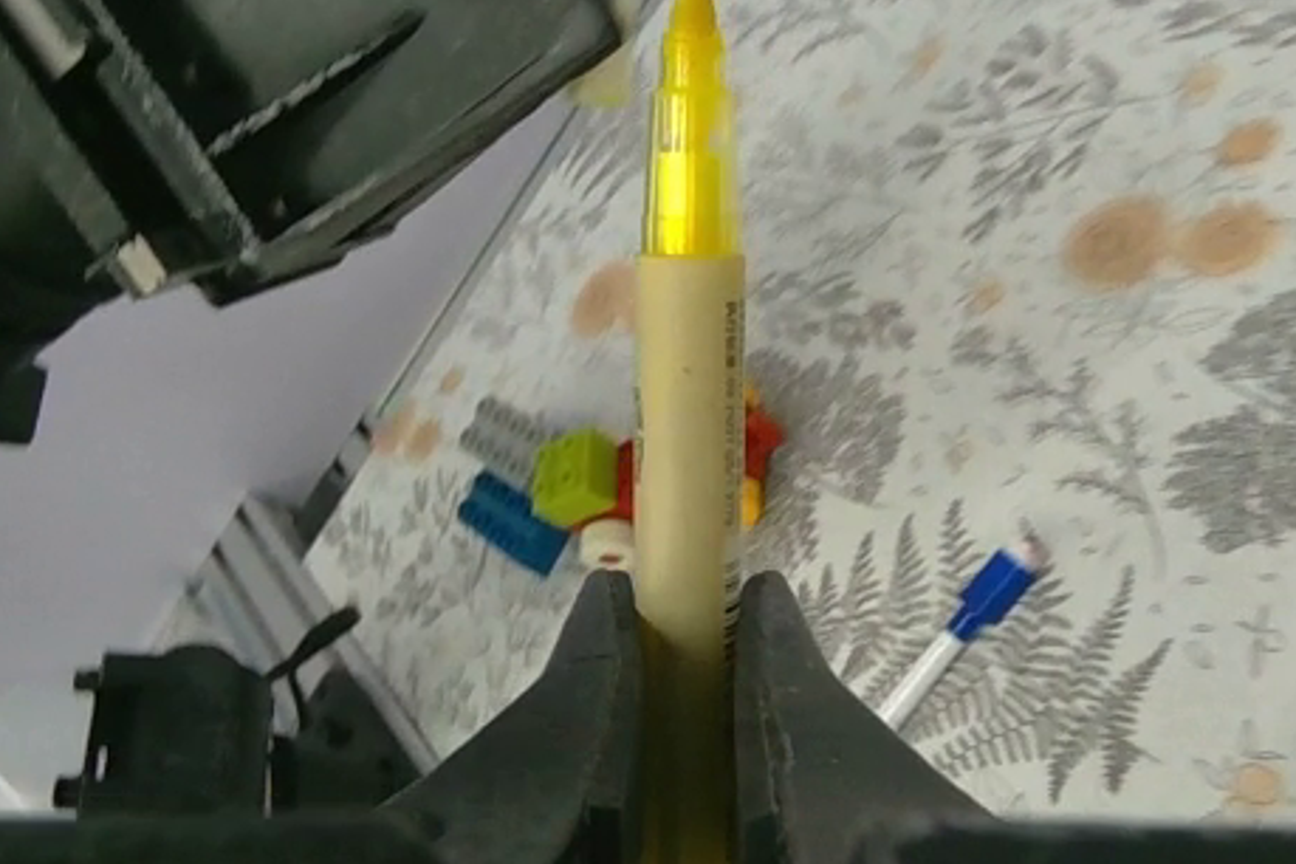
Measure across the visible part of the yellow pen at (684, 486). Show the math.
Physical size ~ 1.0 cm
Edge pixels: (637, 486), (739, 487)
Size in pixels = sqrt((739 - 637)**2 + (487 - 486)**2) = 102 px
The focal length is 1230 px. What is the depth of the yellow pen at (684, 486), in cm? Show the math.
Depth = focal length * physical size / size in pixels = 1230 * 1.0 / 102 = 12.1 cm
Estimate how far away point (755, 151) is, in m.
0.605
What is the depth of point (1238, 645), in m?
0.358
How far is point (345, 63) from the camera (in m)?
0.228
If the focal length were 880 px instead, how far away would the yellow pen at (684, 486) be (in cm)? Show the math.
Depth = focal length * physical size / size in pixels = 880 * 1.0 / 102 = 8.6 cm
